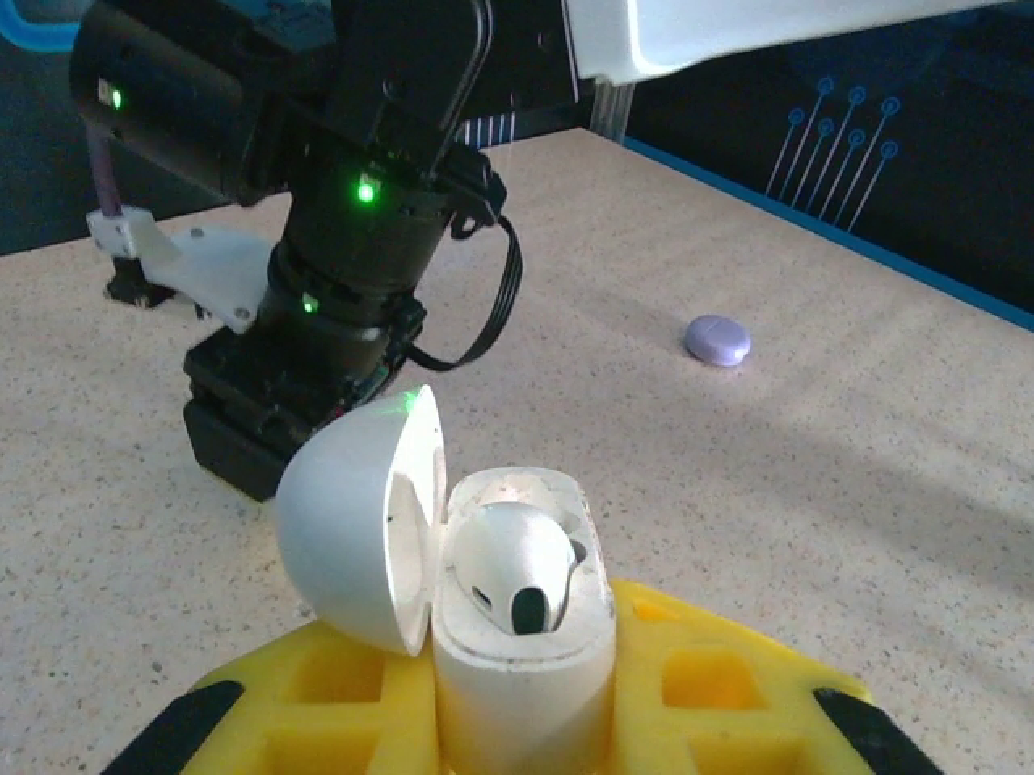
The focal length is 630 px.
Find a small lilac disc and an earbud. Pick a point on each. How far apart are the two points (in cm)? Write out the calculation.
Small lilac disc: pixel (716, 339), depth ≈ 48.0 cm
Earbud: pixel (514, 557), depth ≈ 6.7 cm
Offset across the image ≈ 16.2 cm
Depth offset = 48.0 − 6.7 = 41.3 cm
Distance = √(offset across the image² + depth offset²) = √(16.2² + 41.3²) = 44.4 cm
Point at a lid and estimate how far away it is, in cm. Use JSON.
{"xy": [361, 496], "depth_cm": 6.3}
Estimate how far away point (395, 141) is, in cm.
18.3
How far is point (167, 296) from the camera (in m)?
0.28
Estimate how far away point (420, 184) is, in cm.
20.9
